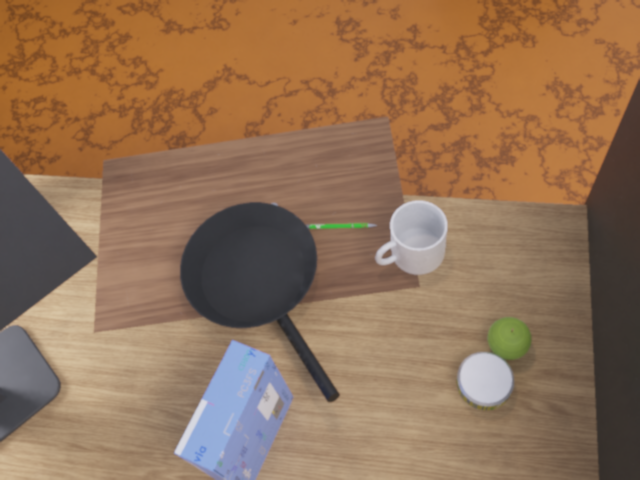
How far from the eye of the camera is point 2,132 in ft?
7.820

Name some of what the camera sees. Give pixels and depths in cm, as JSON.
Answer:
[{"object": "mug", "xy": [418, 234], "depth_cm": 122.0}, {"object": "can", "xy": [485, 381], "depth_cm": 105.7}]

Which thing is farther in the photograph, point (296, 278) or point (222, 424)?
point (296, 278)

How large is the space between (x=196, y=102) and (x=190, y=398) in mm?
1425

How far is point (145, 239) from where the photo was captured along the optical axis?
1286 mm

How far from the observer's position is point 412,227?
122.3 cm

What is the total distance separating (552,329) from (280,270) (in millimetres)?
465

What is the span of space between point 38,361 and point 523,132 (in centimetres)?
155.7

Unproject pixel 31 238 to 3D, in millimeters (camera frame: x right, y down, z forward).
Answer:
(-414, -2, 994)

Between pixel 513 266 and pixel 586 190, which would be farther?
pixel 586 190

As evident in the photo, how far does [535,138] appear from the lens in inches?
83.54

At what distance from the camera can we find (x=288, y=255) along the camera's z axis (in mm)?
1231

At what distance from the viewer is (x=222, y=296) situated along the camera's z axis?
120.9cm

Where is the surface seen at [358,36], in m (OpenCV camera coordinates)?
(0.133, -0.704, 2.397)

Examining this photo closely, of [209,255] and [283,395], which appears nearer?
[283,395]

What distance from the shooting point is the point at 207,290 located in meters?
1.218

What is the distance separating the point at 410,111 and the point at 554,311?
1217mm

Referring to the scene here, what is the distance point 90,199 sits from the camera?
1343mm
